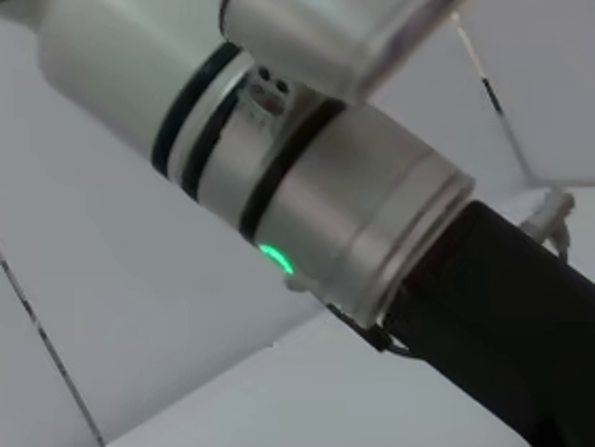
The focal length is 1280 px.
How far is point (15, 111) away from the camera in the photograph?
0.913 metres

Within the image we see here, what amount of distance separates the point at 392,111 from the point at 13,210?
30.7 centimetres

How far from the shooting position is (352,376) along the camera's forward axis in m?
0.849

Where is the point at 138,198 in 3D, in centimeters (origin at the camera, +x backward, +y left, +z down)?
(-95.5, 11.9, -1.9)

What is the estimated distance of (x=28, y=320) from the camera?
3.071 feet

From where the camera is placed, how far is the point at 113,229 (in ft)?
3.122

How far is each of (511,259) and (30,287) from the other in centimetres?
61.4

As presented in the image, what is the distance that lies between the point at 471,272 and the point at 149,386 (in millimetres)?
632

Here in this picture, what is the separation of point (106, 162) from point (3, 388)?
0.180m

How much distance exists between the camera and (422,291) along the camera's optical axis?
37.7cm

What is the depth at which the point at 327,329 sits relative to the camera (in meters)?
0.968

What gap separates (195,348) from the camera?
3.239 feet

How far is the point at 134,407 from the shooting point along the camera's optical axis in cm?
97.3

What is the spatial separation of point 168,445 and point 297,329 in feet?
0.544

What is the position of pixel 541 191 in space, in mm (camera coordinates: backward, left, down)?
(-1045, -198, -26)

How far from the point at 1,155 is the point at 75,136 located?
0.055 metres

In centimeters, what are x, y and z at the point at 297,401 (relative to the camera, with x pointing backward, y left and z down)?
(-84.9, 0.0, 11.7)

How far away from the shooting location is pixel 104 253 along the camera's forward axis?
0.952 metres
